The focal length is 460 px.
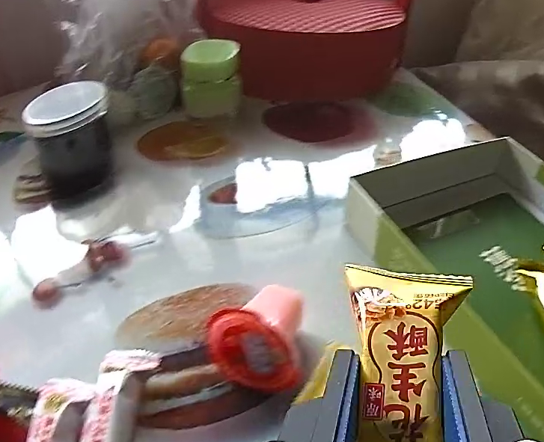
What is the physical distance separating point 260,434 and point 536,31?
0.73m

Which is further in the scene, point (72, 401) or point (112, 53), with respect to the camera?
point (112, 53)

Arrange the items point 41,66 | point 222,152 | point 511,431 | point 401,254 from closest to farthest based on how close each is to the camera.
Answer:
point 511,431 → point 401,254 → point 222,152 → point 41,66

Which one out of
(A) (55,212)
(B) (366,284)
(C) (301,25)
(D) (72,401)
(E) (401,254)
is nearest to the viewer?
(B) (366,284)

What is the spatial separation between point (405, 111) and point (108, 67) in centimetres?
28.6

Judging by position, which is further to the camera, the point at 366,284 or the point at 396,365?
the point at 366,284

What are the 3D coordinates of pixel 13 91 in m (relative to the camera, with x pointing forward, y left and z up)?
(0.506, 0.341, 0.163)

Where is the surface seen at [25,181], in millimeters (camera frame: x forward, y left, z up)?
(352, 213, 35)

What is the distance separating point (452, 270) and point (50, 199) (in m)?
0.30

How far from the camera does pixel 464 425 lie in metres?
0.08

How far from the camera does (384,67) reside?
45.1cm

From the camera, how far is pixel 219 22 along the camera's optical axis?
42.3cm

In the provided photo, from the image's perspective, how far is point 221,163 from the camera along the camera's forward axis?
14.08 inches

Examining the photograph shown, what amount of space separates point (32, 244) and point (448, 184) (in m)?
0.30

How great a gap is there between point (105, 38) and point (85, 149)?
0.377 ft

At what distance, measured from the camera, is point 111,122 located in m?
0.39

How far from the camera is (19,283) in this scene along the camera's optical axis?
0.27 metres

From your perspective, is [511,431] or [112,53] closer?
[511,431]

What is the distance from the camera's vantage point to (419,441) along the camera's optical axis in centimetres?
9.7

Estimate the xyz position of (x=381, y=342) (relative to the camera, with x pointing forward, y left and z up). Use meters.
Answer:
(0.114, -0.028, -0.032)

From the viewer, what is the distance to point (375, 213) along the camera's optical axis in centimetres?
25.6

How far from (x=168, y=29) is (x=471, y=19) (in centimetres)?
50.8

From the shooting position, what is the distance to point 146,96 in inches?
16.04
